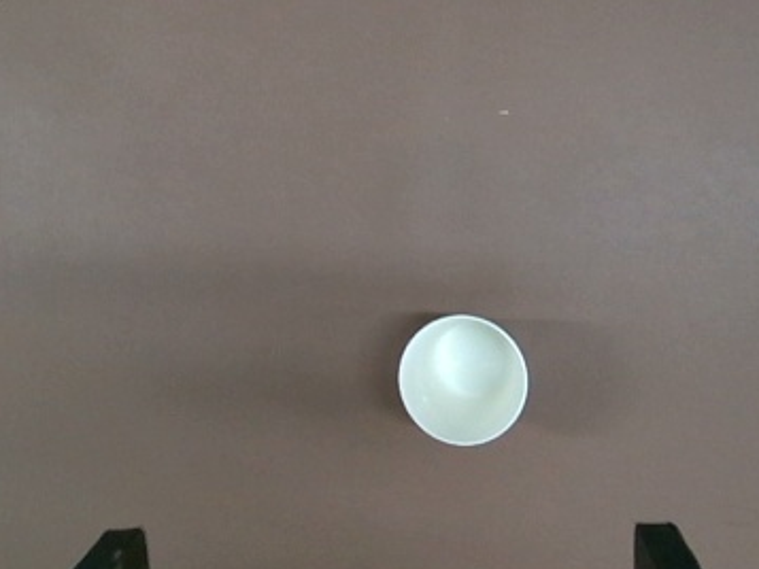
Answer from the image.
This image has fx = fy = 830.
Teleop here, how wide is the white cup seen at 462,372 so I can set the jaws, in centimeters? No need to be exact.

8cm

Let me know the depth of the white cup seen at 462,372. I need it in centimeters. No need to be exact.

53cm

